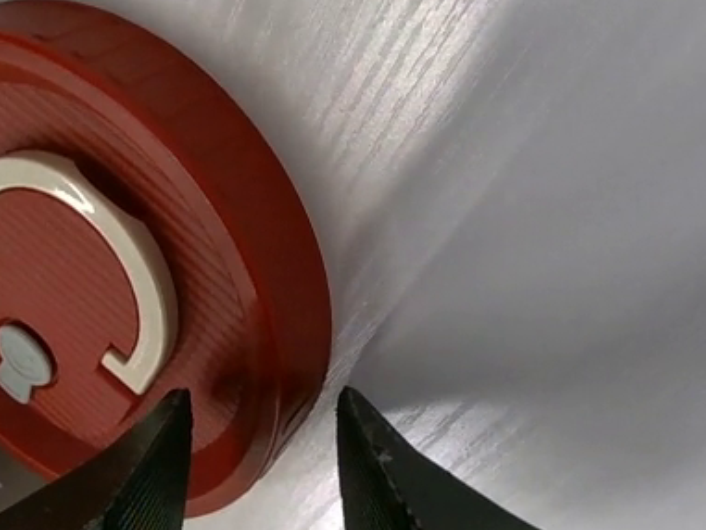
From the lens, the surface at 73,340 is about fifteen centimetres away.
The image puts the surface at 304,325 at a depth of thirteen centimetres.
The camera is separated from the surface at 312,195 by thirteen centimetres.
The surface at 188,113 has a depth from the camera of twelve centimetres.
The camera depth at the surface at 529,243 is twelve centimetres.
